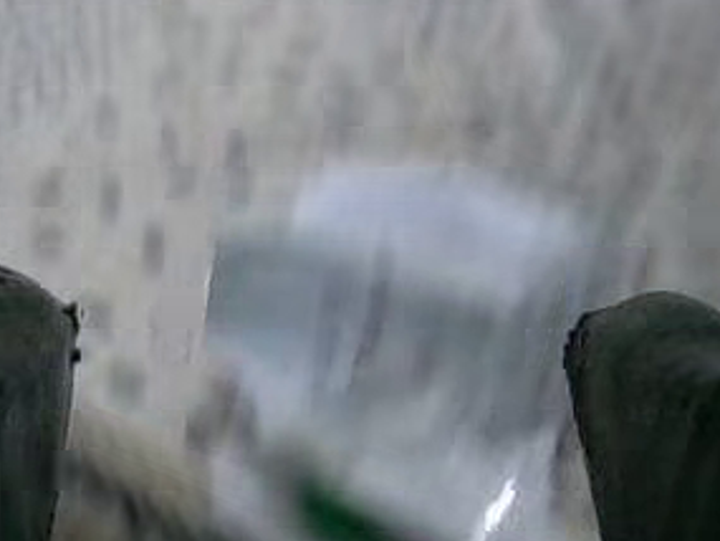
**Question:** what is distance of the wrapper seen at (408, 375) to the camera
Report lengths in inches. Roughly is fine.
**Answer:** 7 inches

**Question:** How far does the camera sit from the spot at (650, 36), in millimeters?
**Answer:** 307 millimeters

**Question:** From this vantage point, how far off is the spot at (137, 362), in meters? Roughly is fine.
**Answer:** 0.20 meters

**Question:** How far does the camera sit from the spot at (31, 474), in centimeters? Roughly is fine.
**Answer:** 8 centimeters

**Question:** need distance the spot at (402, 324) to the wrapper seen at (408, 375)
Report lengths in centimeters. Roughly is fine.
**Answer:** 1 centimeter

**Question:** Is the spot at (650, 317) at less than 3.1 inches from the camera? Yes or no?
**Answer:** No

